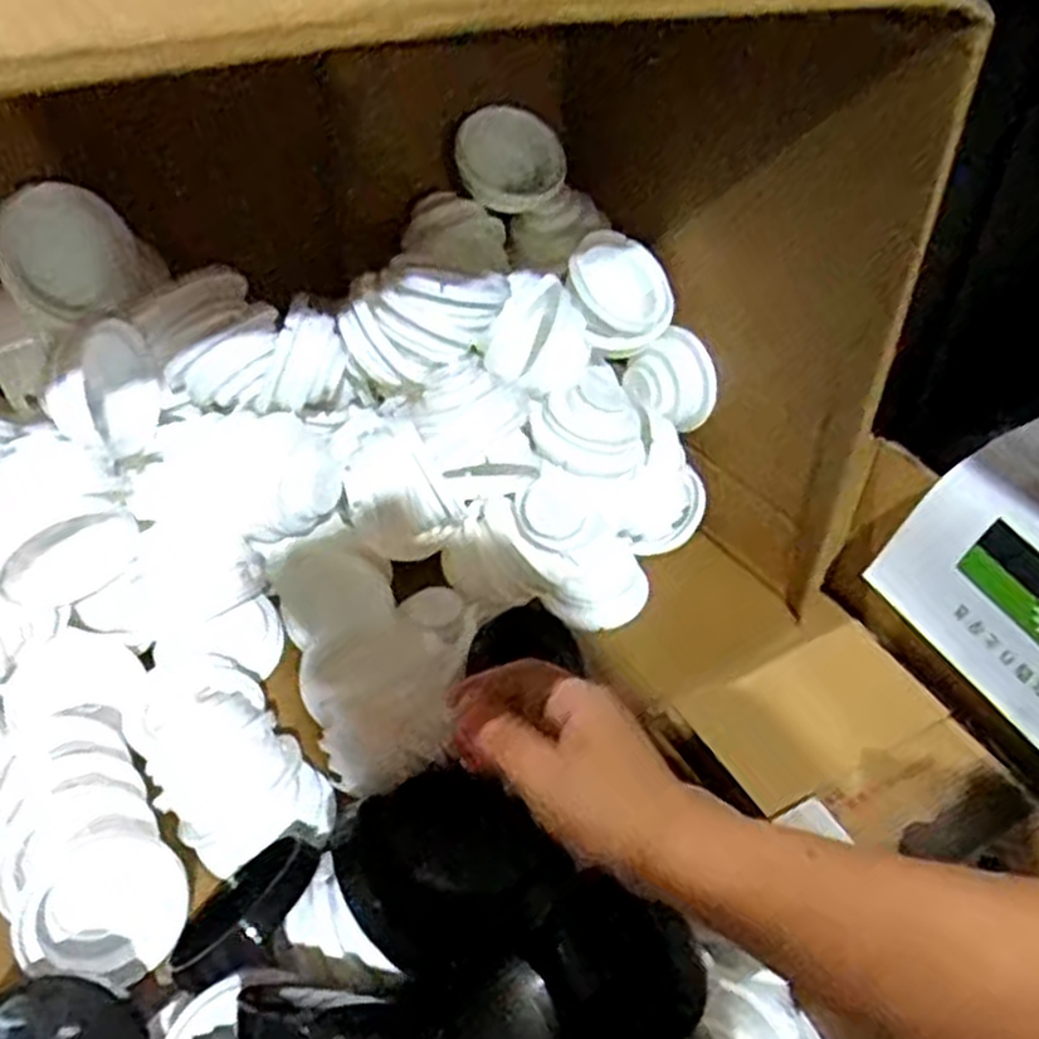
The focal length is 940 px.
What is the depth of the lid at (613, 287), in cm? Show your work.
Edge pixels: (596, 231), (644, 348)
Real span: about 9.0 cm
Span in the image = sqrt((644 - 596)^2 + (348 - 231)^2) = 126 px
Depth = focal length * real span / span in the image = 940 * 9.0 / 126 = 67.1 cm
